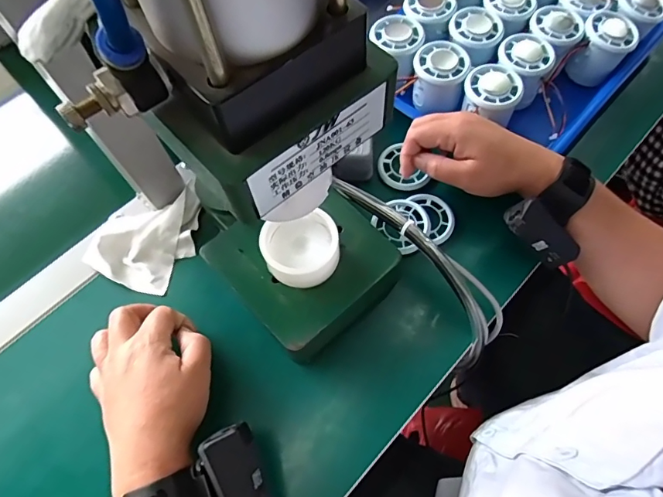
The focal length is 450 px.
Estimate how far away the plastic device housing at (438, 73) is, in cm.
47.9
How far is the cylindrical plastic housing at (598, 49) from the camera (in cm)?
50.3
